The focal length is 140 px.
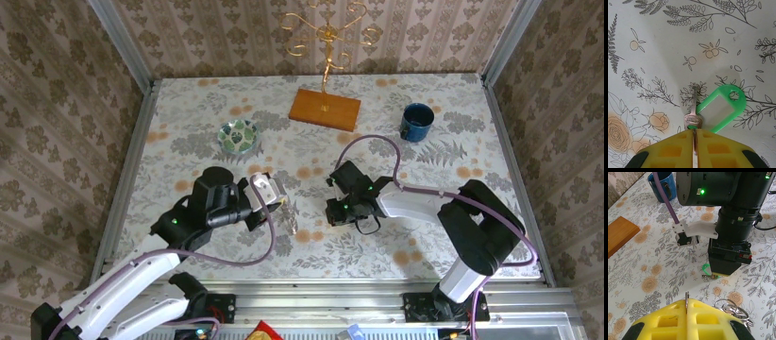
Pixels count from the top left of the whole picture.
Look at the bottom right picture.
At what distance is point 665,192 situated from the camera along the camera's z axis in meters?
0.461

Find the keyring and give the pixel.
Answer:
(686, 296)

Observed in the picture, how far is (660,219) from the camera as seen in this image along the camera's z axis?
464mm

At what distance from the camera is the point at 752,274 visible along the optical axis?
299mm

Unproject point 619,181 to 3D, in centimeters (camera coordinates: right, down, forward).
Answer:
(-33.8, -34.6, 60.7)

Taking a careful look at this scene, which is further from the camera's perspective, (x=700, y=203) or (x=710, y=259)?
(x=710, y=259)

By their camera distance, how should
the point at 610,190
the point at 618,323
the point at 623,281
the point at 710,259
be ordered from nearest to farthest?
the point at 710,259
the point at 618,323
the point at 623,281
the point at 610,190

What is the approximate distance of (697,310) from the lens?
74 millimetres

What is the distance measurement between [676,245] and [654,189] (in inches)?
9.40

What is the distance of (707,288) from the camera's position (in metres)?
0.299

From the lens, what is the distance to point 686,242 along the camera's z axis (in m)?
0.242

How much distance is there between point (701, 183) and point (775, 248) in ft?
0.857

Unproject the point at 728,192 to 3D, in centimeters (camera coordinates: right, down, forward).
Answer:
(4.3, -7.5, 16.3)

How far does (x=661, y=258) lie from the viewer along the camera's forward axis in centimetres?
36.8

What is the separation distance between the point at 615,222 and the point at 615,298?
0.288 meters

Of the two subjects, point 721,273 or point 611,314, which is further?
point 611,314

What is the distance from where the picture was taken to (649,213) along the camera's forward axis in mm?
495

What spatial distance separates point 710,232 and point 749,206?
69mm
